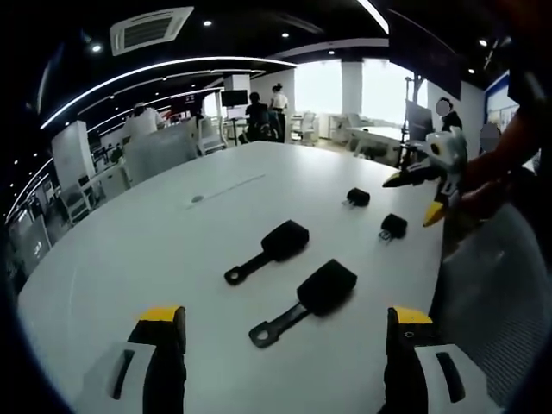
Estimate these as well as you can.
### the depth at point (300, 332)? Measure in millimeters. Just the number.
197

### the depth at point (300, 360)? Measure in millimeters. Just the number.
167

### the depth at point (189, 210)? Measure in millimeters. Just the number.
445

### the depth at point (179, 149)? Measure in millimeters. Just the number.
929

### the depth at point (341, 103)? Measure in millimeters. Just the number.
3761

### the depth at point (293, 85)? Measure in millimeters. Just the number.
4298

